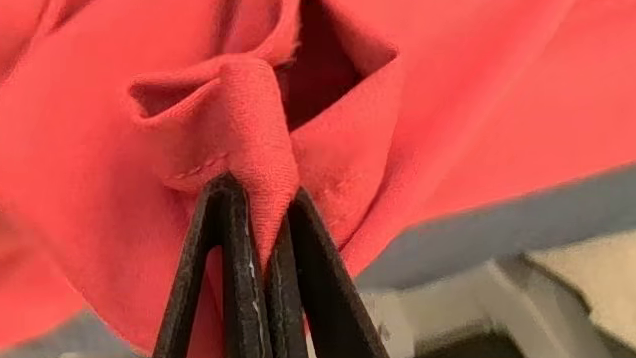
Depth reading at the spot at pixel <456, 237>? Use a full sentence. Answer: The range from the camera to the spot at pixel <456, 237> is 26 cm.
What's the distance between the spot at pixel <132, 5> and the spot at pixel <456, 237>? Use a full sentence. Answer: Going straight from the spot at pixel <132, 5> to the spot at pixel <456, 237> covers 16 cm.
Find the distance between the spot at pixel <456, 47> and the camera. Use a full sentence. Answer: The distance from the camera to the spot at pixel <456, 47> comes out to 18 cm.
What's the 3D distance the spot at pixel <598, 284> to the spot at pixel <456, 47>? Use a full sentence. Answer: Between the spot at pixel <598, 284> and the spot at pixel <456, 47>, the distance is 78 cm.
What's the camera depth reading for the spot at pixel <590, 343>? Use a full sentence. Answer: From the viewpoint of this photo, the spot at pixel <590, 343> is 58 cm away.
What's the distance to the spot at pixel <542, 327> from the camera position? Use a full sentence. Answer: The z-distance from the camera to the spot at pixel <542, 327> is 56 cm.
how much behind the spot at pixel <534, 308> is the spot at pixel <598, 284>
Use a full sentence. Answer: Measured from the camera, the spot at pixel <598, 284> sits behind the spot at pixel <534, 308> by 32 cm.
